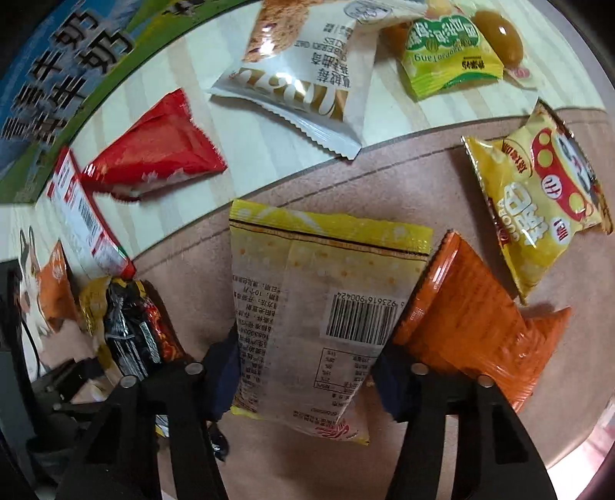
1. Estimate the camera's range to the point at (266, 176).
Maybe 10.4 centimetres.
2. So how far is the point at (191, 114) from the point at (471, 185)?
That's roughly 14.8 centimetres.
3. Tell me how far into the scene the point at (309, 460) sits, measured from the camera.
12.4 centimetres from the camera.
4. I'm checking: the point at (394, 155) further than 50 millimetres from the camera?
yes
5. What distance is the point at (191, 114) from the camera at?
That's 10.2 centimetres.
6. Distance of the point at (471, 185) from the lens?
The depth is 8.9 centimetres.
